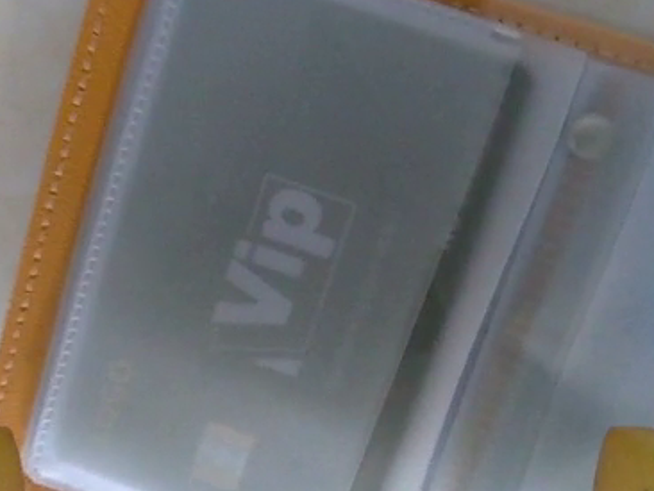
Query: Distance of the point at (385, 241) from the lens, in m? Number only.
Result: 0.107
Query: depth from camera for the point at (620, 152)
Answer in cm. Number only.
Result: 10.3
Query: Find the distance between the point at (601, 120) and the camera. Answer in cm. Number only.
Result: 10.3
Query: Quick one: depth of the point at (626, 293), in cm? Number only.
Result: 10.6
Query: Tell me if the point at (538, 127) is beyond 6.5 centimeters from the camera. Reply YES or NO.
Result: YES.
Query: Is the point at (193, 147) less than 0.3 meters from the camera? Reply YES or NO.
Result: YES.
